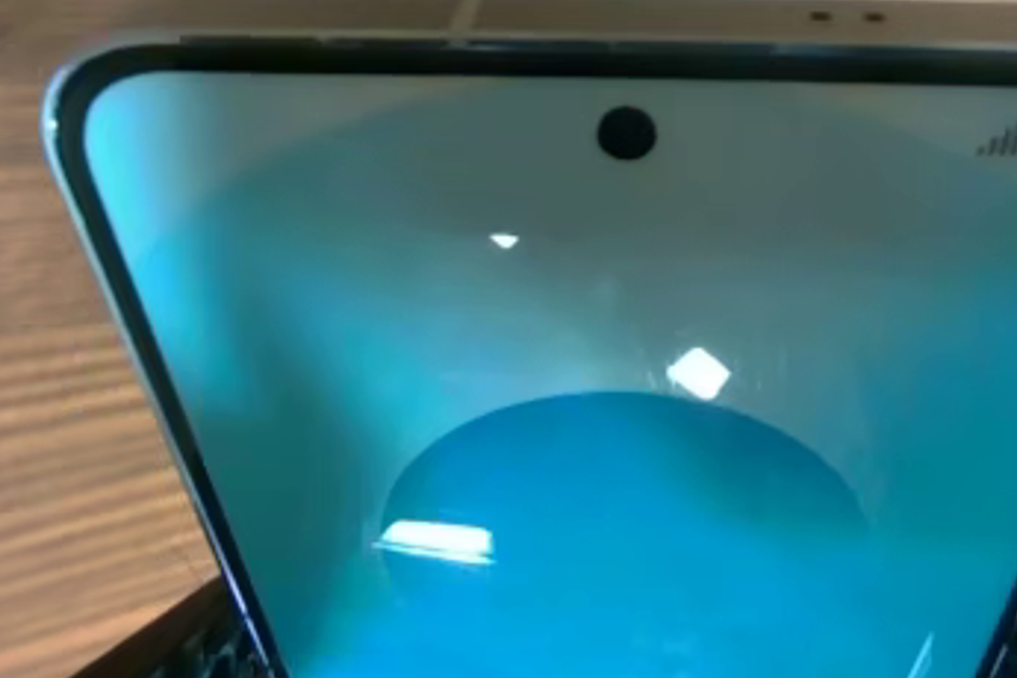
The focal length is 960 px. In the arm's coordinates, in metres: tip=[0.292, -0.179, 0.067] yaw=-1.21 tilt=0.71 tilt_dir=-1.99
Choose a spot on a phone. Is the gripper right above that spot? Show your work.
Phone: pixel (638, 293)
Spot straight below the gripper: (620, 631)
Error right in the image ≈ 0.005 m
Error up in the image ≈ 0.045 m
Image right, in the arm's axes = (cos(yaw), sin(yaw)) = (cos(-1.21), sin(-1.21)) = (0.353, -0.936)
Image up, in the arm's axes = (-sin(yaw), cos(yaw)) = (0.936, 0.353)
Move = error right × image right + error up × image up = 0.005 × (0.353, -0.936) + 0.045 × (0.936, 0.353) = (0.044, 0.011) m
New position = tip + move = (0.292, -0.179) + (0.044, 0.011) = (0.336, -0.168) m
Distance to move = √(0.044² + 0.011²) = 0.045 m
Lined up (within 0.02 m)? 0.045 ≥ 0.02, so no
